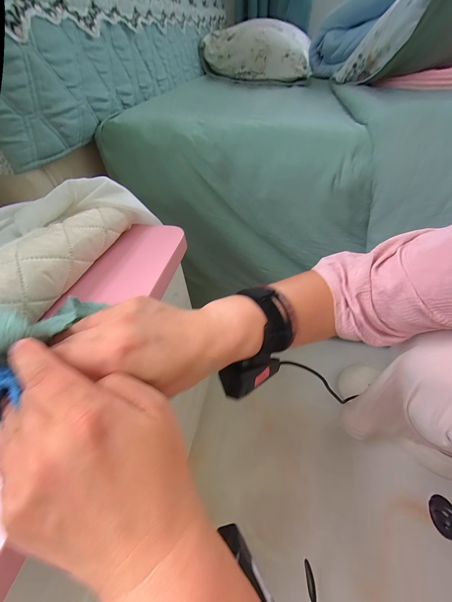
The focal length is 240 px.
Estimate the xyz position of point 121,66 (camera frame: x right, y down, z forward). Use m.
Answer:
(-0.209, -0.468, 0.474)

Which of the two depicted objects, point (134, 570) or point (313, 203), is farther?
point (313, 203)

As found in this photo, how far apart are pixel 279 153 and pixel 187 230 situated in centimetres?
22.5

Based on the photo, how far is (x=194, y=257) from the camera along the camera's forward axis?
0.57m

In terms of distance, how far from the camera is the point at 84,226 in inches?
9.67

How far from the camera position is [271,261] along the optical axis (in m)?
0.53

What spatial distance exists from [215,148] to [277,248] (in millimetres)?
219

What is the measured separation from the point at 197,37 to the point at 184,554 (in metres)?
1.23

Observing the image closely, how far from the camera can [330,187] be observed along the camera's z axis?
0.41 metres

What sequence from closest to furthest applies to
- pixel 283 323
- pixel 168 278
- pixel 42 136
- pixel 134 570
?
pixel 134 570 → pixel 283 323 → pixel 168 278 → pixel 42 136

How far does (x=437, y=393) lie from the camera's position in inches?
9.99

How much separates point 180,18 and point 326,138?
0.71 m

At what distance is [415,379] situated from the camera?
10.92 inches

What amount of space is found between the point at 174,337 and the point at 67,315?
9.2 cm

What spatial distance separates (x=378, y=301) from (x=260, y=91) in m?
0.98

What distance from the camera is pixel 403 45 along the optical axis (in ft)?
1.72

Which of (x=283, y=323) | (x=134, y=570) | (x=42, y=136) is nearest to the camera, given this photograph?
(x=134, y=570)

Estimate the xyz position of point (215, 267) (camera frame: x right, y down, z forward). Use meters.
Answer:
(-0.027, -0.082, 0.579)

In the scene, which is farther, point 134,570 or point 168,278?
point 168,278

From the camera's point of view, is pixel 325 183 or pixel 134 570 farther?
pixel 325 183

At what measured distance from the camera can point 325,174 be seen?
39.9 cm

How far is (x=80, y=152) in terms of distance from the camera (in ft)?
1.41

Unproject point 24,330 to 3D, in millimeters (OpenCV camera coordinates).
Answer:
(-127, 19, 151)
